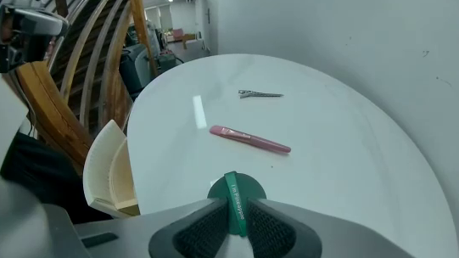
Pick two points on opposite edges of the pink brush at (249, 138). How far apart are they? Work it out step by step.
Physical size: about 11.2 cm
Edge pixels: (210, 127), (290, 151)
Size in the image = sqrt((290 - 210)^2 + (151 - 127)^2) = 84 px
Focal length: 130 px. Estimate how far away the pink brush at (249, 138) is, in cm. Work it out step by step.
Distance from the camera = focal length * physical size / size in the image = 130 * 11.2 / 84 = 17.3 cm
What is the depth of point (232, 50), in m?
1.471
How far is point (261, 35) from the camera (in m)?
0.785
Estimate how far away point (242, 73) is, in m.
0.321
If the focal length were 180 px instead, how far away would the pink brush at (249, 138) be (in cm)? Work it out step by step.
Distance from the camera = focal length * physical size / size in the image = 180 * 11.2 / 84 = 24.0 cm
